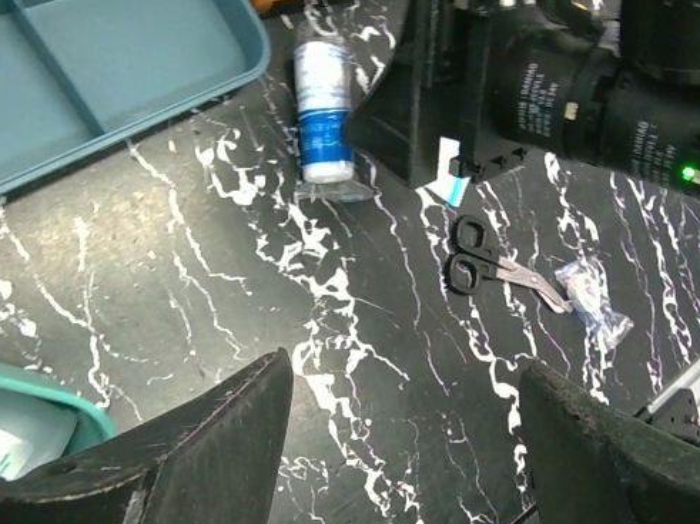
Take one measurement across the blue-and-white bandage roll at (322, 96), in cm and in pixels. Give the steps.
Actual span ≈ 9.0 cm
Opposite edges: (322, 37), (324, 182)
Span in the image = √((324 - 322)² + (182 - 37)²) = 145 px
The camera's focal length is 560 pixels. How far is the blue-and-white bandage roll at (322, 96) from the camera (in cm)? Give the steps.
Distance = focal length · actual span / span in the image = 560 · 9.0 / 145 = 34.8 cm
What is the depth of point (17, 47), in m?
0.271
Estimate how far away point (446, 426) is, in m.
0.422
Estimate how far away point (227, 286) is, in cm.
33.0
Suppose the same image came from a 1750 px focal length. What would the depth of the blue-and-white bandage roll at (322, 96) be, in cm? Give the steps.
Distance = focal length · actual span / span in the image = 1750 · 9.0 / 145 = 108.6 cm
